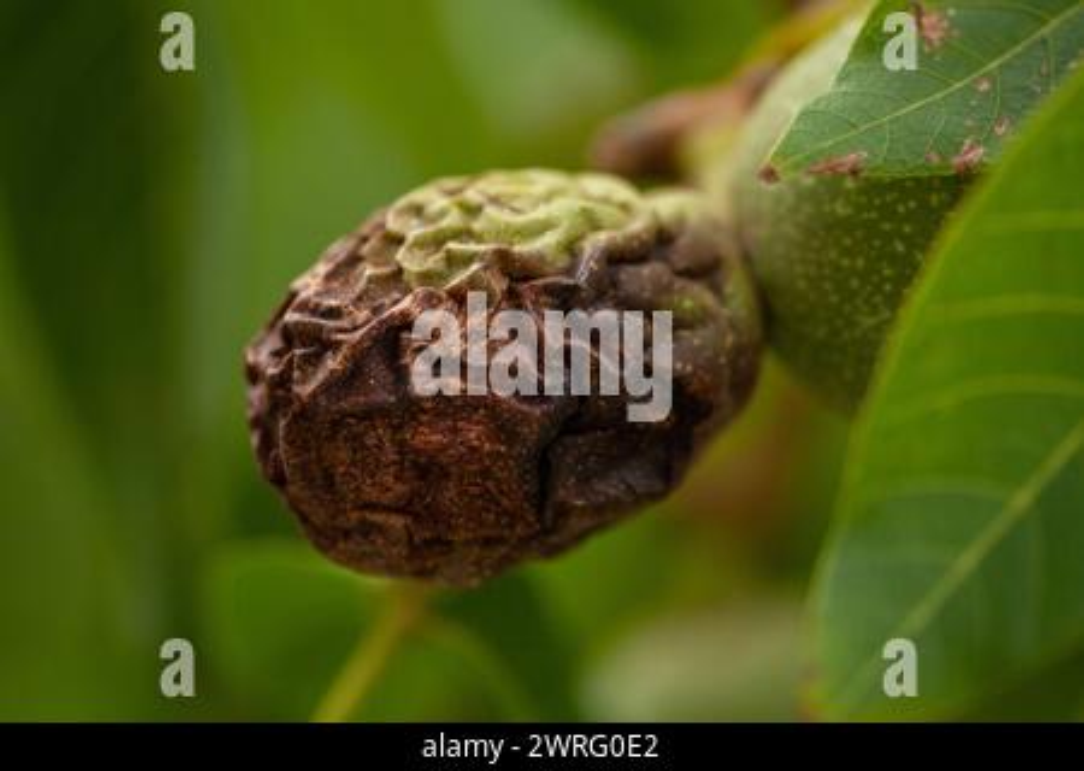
Q1. How much distance separates the camera from the bumpy fruit surface near (492, 442)? Give it in centimeters. Leave out the unit.
A1. 22.9

Q2. Could you estimate how far the green unripe husk near (827, 234) is from the camera? Give it in centimeters. Leave out the unit.
A2. 24.7

Q3. How far is the point at (389, 560) from where the picture was taken? Give it in centimeters. Leave out the unit.
A3. 24.2

Q4. In three-dimensional space, how far apart are the bumpy fruit surface near (492, 442) and the green unripe husk near (827, 234)? Give it in centimeters. Leave out the unit.
A4. 4.2

Q5. Compute the norm of the vector from the point at (352, 278) to the point at (13, 439). Give it in centimeters. Leave out the unit.
A5. 12.5

Q6. Which is the more faraway one, the point at (1073, 230) or the point at (13, 439)?
A6. point at (13, 439)

Q7. Say how far the point at (1073, 230) is from the point at (389, 560). Give it in centimeters. Leave out the unit.
A7. 7.1

Q8. What's the depth to the point at (352, 278)? Give it in centimeters. Leave out the unit.
A8. 24.1

